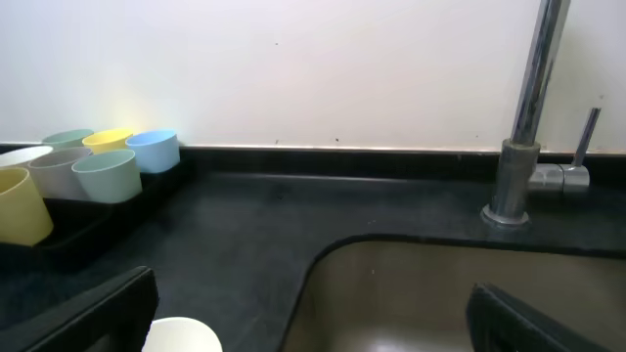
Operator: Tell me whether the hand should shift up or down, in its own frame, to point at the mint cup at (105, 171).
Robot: Down.
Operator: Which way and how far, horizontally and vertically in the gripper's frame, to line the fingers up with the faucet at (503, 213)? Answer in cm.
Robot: Right: 21.9 centimetres, then down: 13.6 centimetres.
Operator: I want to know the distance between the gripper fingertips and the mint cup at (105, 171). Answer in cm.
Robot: 40.1 centimetres.
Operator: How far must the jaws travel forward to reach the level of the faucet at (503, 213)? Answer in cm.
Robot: 24.4 centimetres.
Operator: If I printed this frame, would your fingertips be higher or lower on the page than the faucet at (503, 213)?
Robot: Lower.
